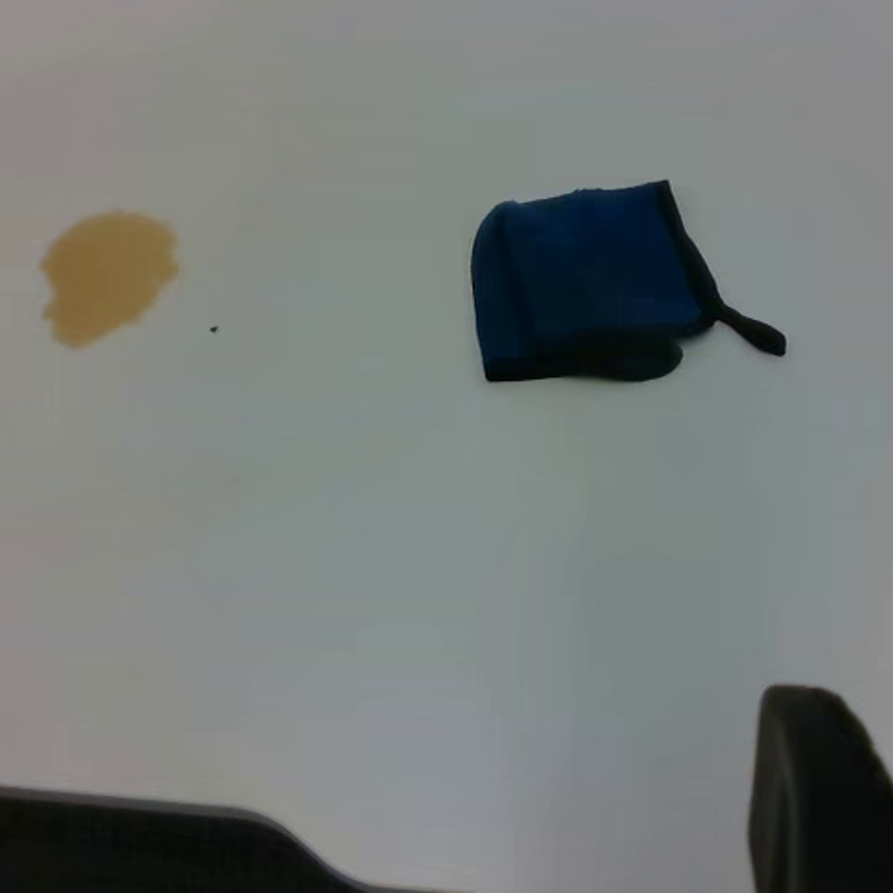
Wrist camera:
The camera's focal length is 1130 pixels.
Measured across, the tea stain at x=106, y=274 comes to 7.9 cm.
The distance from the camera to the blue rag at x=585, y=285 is 59.6 cm.
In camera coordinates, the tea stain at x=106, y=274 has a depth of 61.8 cm.
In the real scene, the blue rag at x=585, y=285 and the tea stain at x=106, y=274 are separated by 25.9 cm, point to point.
